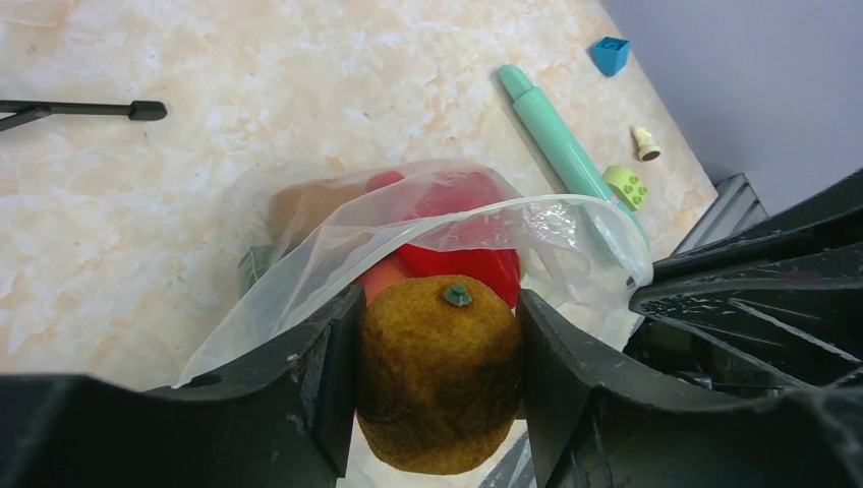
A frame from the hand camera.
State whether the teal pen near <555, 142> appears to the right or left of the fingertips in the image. Right
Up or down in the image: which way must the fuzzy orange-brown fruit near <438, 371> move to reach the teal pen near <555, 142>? Up
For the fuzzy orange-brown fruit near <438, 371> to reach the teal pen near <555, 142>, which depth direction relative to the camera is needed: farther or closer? Farther
